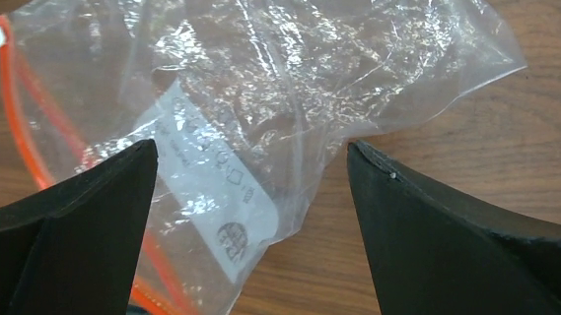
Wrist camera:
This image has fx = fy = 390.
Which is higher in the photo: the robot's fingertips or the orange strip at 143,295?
The robot's fingertips.
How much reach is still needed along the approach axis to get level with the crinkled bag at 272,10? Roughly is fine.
About 13 cm.
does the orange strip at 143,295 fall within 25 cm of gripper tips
Yes.
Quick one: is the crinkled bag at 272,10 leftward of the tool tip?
No.
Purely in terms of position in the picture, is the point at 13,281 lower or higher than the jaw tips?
Lower.
